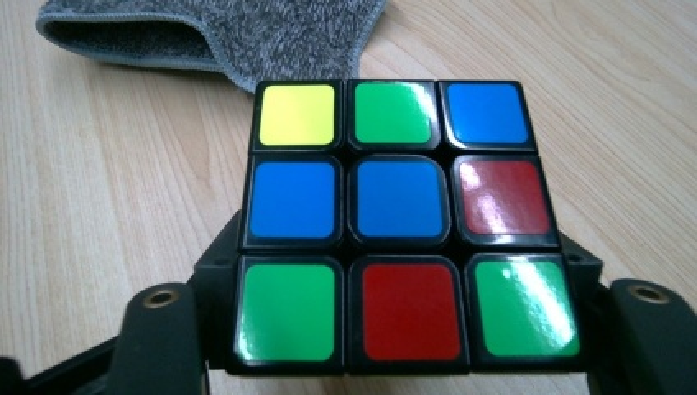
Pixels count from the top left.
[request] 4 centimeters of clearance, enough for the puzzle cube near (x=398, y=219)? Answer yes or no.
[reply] No.
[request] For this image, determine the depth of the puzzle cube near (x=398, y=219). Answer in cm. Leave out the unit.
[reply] 7.0
